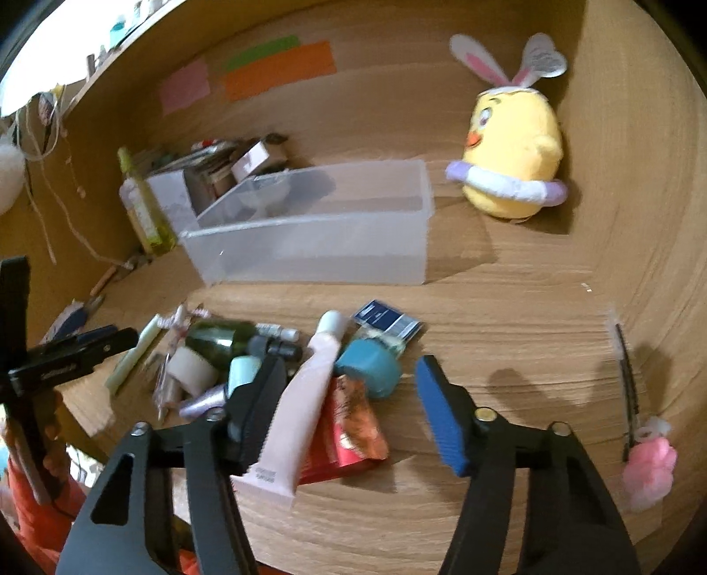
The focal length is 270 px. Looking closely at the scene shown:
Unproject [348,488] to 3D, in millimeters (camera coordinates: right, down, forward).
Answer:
(0, 112, 130)

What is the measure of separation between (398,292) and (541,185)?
20.7cm

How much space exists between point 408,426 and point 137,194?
0.516 meters

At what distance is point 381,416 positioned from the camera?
163 millimetres

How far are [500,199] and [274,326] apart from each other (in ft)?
0.847

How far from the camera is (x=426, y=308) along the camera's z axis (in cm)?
22.7

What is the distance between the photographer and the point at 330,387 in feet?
0.512

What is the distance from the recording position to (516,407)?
0.151 meters

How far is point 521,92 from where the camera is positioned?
20.8cm

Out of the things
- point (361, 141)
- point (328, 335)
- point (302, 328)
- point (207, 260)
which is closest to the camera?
point (328, 335)

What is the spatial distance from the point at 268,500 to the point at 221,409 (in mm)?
102

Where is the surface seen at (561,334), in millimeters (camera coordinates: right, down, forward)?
(187, 35, 184)

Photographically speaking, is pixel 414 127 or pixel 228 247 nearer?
pixel 228 247

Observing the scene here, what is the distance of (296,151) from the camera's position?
0.434 metres

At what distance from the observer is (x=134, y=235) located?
0.466m

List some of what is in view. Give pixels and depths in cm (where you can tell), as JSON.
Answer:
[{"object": "dark green bottle", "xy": [221, 339], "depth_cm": 18.4}, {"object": "pink tube", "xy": [305, 398], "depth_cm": 14.3}, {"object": "yellow chick plush", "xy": [513, 164], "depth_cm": 23.0}, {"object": "clear plastic bin", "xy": [309, 248]}, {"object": "red packet", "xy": [349, 425], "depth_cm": 13.7}, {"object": "teal cap", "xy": [367, 367], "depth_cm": 16.0}]

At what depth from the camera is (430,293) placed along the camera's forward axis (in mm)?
240

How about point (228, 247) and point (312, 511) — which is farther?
point (228, 247)
